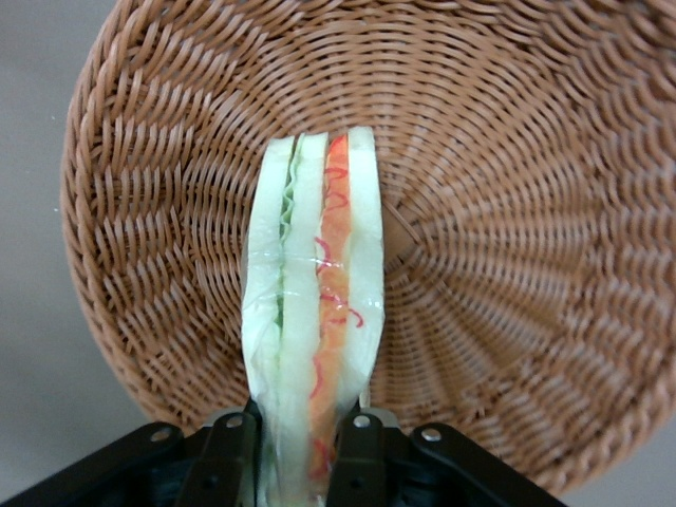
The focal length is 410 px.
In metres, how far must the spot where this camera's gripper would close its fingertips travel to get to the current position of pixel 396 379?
0.086

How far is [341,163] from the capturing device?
6.41 inches

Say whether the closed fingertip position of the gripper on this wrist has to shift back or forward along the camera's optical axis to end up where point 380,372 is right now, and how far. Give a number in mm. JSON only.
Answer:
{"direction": "forward", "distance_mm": 72}

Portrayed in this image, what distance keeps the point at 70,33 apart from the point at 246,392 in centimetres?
21.7

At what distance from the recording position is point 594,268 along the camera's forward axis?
0.683 feet

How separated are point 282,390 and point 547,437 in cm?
15.1

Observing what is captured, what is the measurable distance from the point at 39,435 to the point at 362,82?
1.053ft

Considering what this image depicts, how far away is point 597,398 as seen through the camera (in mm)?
194

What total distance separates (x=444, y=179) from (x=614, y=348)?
0.377ft

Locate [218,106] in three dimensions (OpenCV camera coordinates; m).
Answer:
(-0.063, -0.078, 0.209)

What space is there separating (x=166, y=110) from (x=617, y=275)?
23.2 centimetres

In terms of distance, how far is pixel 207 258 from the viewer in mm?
229

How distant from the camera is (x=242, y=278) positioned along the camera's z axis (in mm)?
148

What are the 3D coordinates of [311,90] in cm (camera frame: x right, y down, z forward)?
(-1.5, -8.2, 20.0)

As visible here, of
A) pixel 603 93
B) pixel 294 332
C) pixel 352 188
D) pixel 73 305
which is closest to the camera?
pixel 294 332

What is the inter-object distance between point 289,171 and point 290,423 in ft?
0.301

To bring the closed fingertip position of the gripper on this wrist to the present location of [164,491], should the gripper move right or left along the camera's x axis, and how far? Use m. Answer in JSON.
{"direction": "left", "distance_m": 0.033}

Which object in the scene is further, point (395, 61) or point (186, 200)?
point (186, 200)

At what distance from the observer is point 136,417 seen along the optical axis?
0.277 meters

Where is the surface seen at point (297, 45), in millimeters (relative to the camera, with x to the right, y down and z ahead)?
(-21, -103, 196)

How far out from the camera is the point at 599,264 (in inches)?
8.11

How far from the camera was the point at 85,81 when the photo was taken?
170mm

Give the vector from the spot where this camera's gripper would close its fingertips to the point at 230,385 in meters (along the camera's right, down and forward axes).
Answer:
(-0.051, 0.020, 0.070)

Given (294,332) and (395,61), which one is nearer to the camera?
(294,332)

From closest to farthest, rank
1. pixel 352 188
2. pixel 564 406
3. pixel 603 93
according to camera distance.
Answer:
pixel 352 188 → pixel 603 93 → pixel 564 406

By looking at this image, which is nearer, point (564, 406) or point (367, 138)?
point (367, 138)

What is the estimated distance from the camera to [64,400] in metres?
0.279
